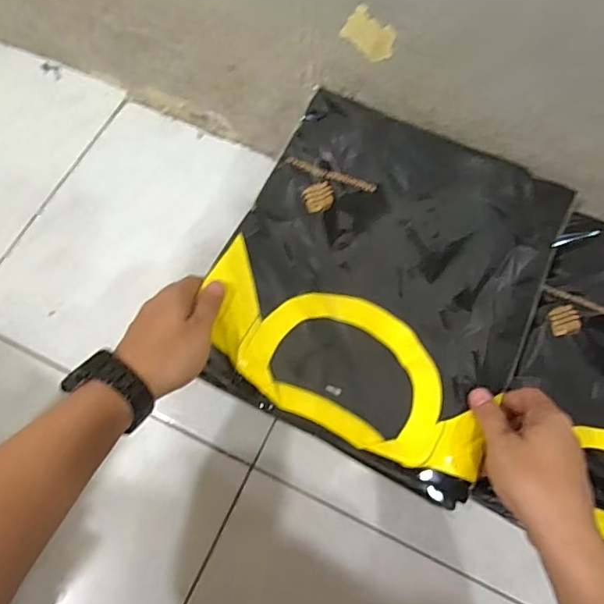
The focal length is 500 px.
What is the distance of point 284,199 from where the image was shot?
1.615 feet

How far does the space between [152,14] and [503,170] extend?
1.431 ft

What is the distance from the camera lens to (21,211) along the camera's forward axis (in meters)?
0.652

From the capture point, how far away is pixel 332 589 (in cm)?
48.7

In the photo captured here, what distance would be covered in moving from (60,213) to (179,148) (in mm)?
182

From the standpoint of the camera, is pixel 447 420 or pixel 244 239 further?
pixel 244 239

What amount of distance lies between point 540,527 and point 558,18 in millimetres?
382

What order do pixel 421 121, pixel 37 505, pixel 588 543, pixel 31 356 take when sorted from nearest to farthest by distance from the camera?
pixel 37 505, pixel 588 543, pixel 421 121, pixel 31 356

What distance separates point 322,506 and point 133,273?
1.172 ft

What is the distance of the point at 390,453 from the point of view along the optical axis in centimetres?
41.4

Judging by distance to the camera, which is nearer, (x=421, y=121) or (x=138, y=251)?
(x=421, y=121)

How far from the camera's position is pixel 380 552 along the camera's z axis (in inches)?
19.58

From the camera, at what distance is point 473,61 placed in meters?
0.450

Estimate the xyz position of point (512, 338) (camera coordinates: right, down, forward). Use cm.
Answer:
(19.2, 3.3, 45.3)

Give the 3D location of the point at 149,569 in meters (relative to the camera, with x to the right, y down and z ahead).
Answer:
(-0.154, 0.270, 0.497)

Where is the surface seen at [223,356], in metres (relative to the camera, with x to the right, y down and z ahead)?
(-0.068, 0.047, 0.430)

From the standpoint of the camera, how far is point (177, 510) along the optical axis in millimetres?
517

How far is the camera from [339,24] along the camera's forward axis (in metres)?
0.476

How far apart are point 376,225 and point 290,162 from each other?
0.110m

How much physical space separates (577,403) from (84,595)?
0.521 meters

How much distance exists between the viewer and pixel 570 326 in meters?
0.499

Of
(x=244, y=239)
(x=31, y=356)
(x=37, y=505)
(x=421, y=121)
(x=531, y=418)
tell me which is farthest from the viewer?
(x=31, y=356)

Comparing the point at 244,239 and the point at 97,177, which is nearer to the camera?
the point at 244,239
